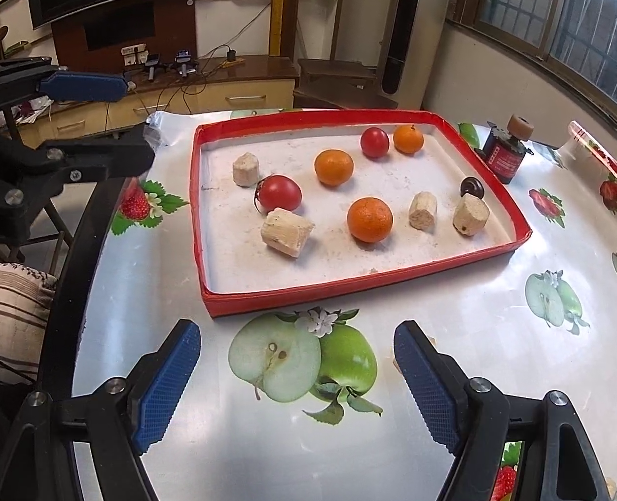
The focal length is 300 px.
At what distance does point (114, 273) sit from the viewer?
18.0 centimetres

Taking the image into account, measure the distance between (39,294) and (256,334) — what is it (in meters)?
0.432

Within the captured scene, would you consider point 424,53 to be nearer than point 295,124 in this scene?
No

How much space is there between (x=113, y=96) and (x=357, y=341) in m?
0.228

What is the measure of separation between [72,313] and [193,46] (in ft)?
6.771

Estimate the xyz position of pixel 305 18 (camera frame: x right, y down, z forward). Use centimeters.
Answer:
(-0.2, -152.7, 158.3)

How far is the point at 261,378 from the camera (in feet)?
0.561

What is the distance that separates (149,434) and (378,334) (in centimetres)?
16.2

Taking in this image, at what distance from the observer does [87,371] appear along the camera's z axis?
128 millimetres

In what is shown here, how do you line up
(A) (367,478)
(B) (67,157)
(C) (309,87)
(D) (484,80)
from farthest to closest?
1. (D) (484,80)
2. (C) (309,87)
3. (A) (367,478)
4. (B) (67,157)

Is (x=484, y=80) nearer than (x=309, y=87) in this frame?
No

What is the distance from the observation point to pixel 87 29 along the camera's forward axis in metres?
1.186

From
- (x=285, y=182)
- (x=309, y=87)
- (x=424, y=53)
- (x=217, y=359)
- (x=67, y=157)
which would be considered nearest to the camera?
(x=67, y=157)

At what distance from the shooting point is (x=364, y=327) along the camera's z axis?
0.200m

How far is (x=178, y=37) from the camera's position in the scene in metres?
1.492

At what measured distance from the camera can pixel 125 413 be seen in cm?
6.2

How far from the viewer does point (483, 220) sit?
0.238 metres

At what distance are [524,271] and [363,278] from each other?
0.190 metres

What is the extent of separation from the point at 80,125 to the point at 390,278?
2.078 meters

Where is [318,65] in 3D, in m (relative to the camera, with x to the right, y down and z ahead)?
(0.063, -0.958, 1.367)

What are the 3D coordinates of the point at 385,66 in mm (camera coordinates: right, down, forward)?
(508, -1176, 1657)

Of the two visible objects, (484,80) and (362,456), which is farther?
(484,80)

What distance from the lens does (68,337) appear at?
0.524 feet
